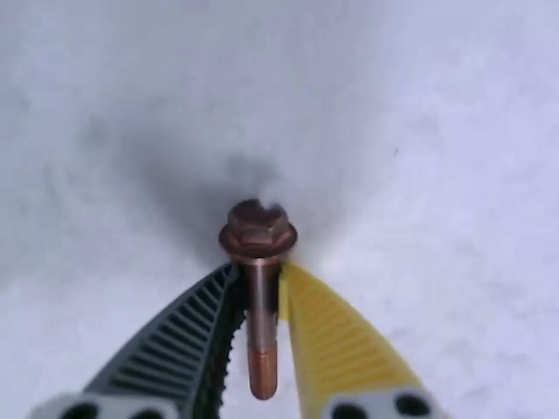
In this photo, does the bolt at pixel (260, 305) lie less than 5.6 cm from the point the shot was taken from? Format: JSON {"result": false}
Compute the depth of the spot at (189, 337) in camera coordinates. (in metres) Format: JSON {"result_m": 0.09}
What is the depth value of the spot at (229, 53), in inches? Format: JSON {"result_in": 4}
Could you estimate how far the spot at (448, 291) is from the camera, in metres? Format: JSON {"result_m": 0.12}
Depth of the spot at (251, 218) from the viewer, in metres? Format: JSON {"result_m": 0.11}
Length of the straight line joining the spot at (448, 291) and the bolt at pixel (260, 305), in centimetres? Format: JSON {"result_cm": 6}
